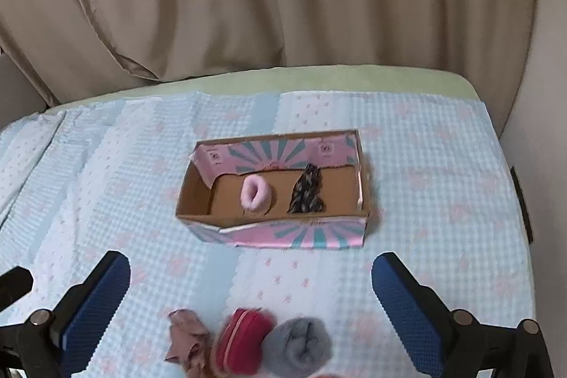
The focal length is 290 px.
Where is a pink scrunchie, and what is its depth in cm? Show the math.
Position in the image: (254, 194)
Endpoints: (241, 192), (271, 196)
Apparent size = √((271 − 241)² + (196 − 192)²) = 30 px
Physical size ≈ 5.5 cm
Depth = focal length × physical size / apparent size = 290 × 5.5 / 30 = 53.2 cm
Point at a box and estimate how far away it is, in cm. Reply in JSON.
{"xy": [281, 231], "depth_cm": 44.2}
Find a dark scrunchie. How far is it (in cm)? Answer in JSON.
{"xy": [306, 190], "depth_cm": 49.7}
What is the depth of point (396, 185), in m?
0.481
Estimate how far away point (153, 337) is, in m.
0.432
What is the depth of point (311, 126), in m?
0.631
